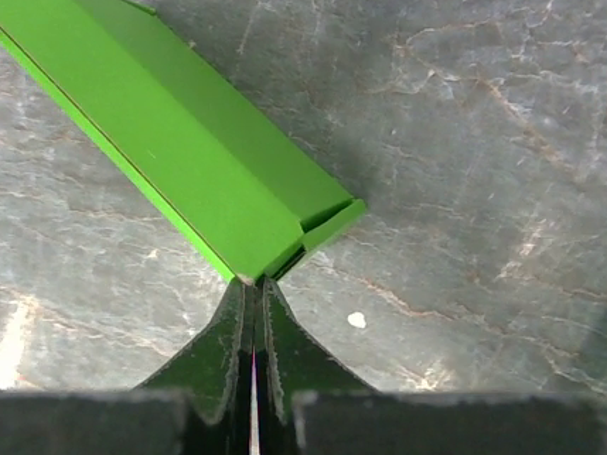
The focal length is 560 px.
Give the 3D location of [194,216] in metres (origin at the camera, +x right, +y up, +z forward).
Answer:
(-0.028, 0.003, 0.138)

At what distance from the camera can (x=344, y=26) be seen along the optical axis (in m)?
0.214

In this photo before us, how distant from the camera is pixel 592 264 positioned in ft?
0.667

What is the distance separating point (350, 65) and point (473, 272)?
92 millimetres

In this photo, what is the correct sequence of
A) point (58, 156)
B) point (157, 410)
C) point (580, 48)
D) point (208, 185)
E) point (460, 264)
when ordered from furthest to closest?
point (58, 156)
point (460, 264)
point (580, 48)
point (208, 185)
point (157, 410)

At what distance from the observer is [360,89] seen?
216 millimetres

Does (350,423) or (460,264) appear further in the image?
(460,264)

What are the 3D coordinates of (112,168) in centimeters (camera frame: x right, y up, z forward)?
(-9.0, 2.8, 25.4)

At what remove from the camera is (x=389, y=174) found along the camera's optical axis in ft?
0.716

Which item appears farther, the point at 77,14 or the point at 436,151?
the point at 436,151

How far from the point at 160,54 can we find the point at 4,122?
13.3cm

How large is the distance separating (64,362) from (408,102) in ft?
0.700

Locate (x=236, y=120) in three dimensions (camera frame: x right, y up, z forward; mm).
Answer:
(-23, 36, 186)

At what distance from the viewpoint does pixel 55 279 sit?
0.274m

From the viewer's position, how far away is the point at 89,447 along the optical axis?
3.1cm

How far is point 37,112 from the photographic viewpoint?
0.261 metres

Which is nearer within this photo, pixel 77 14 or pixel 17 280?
pixel 77 14

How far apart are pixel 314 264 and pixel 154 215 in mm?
78

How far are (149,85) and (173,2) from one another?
9.9 centimetres

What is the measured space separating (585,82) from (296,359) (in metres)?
0.159

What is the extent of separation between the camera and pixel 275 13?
221 millimetres

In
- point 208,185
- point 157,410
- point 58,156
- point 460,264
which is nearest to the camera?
point 157,410

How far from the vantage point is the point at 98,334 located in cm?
27.1
